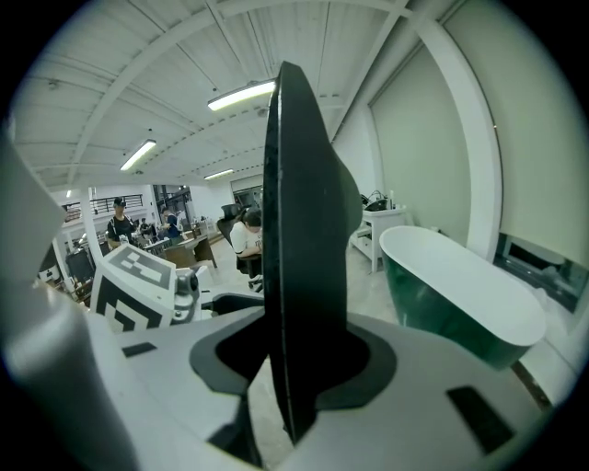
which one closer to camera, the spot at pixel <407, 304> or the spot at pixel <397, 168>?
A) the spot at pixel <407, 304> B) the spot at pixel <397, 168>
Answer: A
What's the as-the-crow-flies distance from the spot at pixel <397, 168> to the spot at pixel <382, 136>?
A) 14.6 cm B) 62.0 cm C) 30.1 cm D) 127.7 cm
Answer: B
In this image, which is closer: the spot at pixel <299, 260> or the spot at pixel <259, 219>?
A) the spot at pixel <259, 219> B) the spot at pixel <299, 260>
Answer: B
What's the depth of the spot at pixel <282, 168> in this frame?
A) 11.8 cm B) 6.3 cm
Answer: B
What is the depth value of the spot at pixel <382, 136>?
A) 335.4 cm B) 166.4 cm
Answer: B
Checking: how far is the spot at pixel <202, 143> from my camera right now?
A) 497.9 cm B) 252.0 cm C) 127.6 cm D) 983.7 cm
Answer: B
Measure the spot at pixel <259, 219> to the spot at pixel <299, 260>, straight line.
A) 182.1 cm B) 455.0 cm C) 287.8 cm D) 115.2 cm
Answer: D
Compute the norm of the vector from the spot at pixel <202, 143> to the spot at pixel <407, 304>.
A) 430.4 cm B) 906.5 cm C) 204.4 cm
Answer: A
